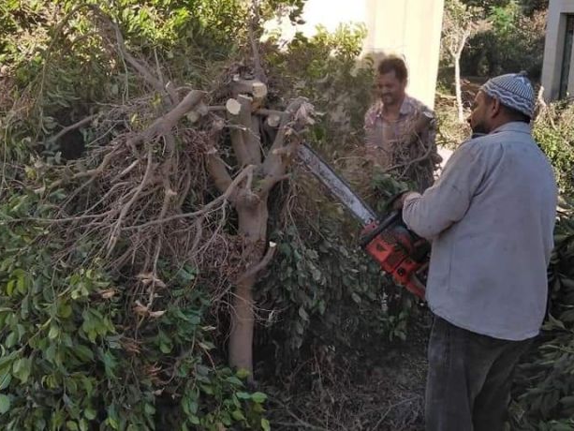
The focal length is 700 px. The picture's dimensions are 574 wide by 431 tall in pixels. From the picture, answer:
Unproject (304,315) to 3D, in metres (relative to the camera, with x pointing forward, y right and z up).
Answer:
(3.20, 0.08, -0.46)

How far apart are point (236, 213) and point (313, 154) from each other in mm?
449

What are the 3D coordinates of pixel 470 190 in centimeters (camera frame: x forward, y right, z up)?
(249, 66, 9)

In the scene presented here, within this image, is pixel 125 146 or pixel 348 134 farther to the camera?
pixel 348 134

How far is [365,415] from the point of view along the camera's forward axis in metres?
3.54

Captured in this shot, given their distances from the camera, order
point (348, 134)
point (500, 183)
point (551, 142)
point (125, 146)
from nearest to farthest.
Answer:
point (500, 183) < point (125, 146) < point (348, 134) < point (551, 142)

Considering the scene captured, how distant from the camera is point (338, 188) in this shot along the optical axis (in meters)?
3.16

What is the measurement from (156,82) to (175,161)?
369 millimetres

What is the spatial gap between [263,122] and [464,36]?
12.2m

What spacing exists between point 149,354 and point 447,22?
13.3 meters

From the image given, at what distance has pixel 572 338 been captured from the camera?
114 inches

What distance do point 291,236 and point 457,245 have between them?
0.90 m

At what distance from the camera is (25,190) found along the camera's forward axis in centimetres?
306

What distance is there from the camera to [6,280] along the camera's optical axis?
2683 millimetres

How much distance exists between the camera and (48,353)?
2377 millimetres

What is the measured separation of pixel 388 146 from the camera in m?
4.23

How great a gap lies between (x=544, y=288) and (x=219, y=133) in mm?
1513

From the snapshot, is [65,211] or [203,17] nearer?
[65,211]

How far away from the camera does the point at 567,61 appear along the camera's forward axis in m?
12.7

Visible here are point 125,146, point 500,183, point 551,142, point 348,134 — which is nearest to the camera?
point 500,183

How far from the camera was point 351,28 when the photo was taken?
6040 mm

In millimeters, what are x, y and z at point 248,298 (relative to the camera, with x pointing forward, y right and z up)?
(3212, -177, -382)

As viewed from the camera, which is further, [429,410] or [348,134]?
[348,134]
